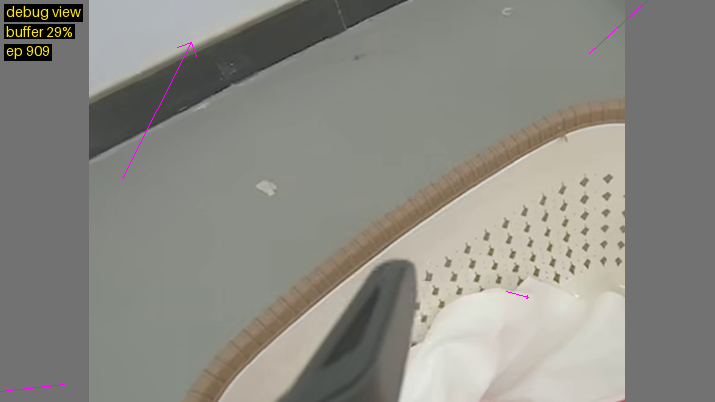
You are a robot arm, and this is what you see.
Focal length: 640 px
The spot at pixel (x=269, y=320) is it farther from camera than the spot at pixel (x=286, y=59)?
No.
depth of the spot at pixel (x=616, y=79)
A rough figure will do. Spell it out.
Forty-eight centimetres.
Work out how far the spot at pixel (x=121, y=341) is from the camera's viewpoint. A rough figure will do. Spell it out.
Forty-eight centimetres.
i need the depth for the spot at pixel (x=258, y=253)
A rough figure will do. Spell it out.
Forty-nine centimetres.
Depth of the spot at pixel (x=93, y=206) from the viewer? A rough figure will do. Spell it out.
Fifty-five centimetres.
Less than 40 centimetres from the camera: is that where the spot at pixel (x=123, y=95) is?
No.
